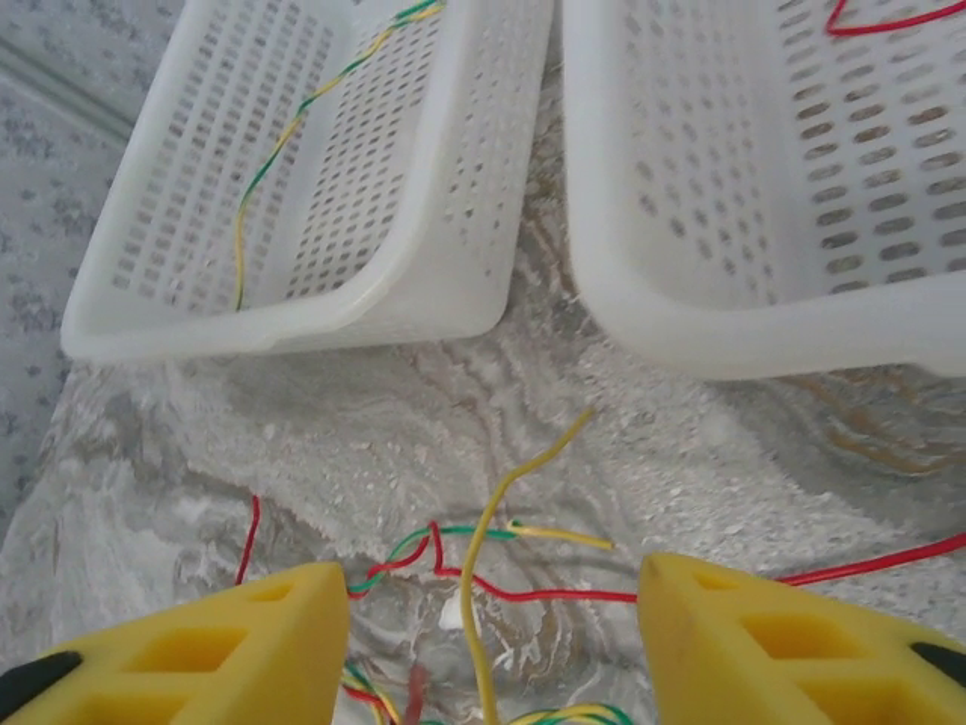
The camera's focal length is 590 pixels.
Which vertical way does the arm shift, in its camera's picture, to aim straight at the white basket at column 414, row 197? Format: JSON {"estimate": "up"}
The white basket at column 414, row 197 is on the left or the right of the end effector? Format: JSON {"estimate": "left"}
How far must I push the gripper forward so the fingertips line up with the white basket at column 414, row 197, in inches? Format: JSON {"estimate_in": 4.4}
